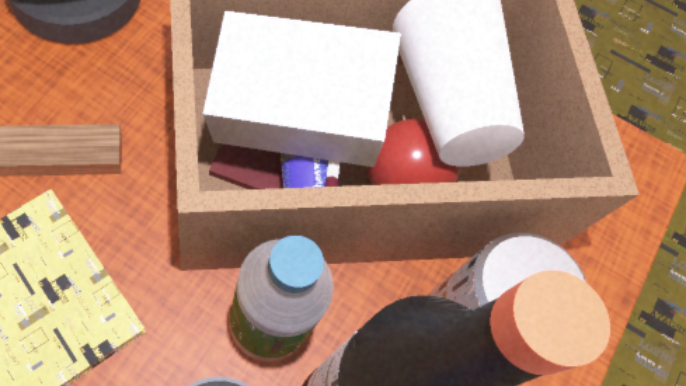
For this image, determine the depth of the box at x=302, y=87.
=> I'd estimate 44.6 cm.
Could you estimate how far point x=595, y=159 is from the camera?
=> Depth: 48.3 cm.
From this vantage point, how far off is point x=300, y=190?
=> Roughly 41.4 cm.
Estimate the distance that separates point x=431, y=101 and the box at x=302, y=87.
=> Approximately 9.4 cm.
between point x=481, y=319 and point x=431, y=101 which is further from camera
=> Looks like point x=431, y=101.
For this image, determine the depth of point x=410, y=177.
=> Estimated at 50.2 cm.
